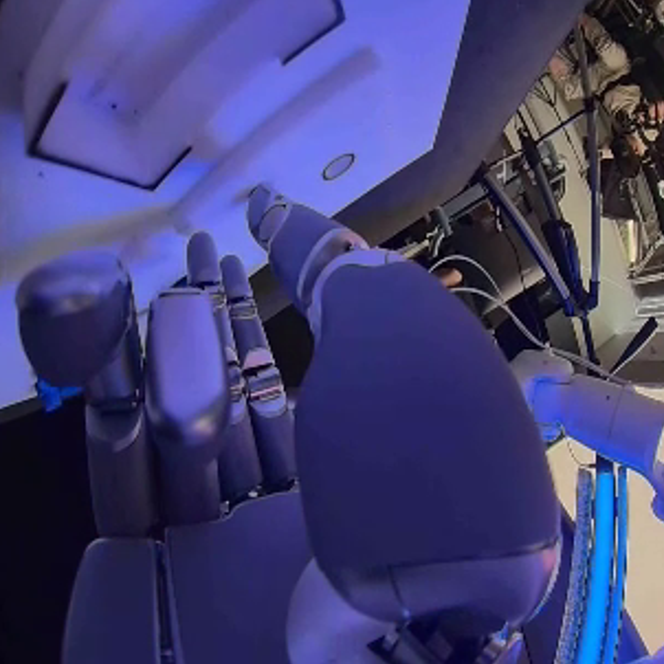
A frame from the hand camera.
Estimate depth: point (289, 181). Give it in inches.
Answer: ~6.1 inches.
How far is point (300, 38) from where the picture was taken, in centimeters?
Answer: ~6.1 centimeters.
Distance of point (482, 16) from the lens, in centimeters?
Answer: ~10.9 centimeters.
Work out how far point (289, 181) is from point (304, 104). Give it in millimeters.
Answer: ~51 millimeters.
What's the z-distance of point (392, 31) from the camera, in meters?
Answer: ~0.095 meters.
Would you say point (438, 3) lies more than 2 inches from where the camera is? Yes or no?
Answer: Yes.
